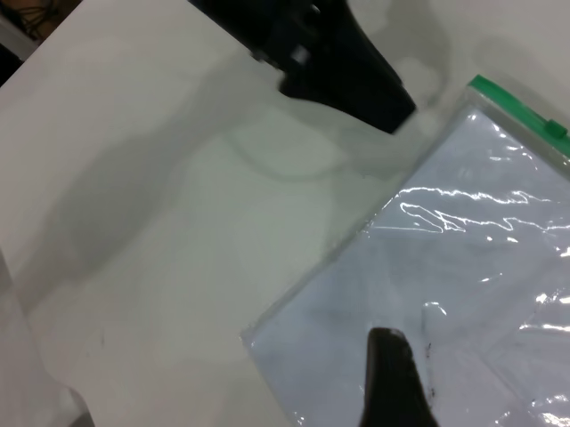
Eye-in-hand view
### Please compare the spot at (180, 311) and the spot at (419, 328) and say which is nearer to the camera.
The spot at (419, 328).

### Let me know the depth of the spot at (261, 339).
About 37.6 centimeters.

### am i right that the spot at (471, 60) is further from camera than the spot at (520, 371)
Return a boolean.
True

### Estimate the camera's range to the spot at (235, 171).
About 44.7 centimeters.

### What's the depth of the spot at (164, 209) in this frame?
About 46.9 centimeters.

### distance from the spot at (180, 311) to the spot at (520, 371)?
About 24.2 centimeters.

### distance from the spot at (471, 60) to the spot at (419, 328)?
About 19.3 centimeters.

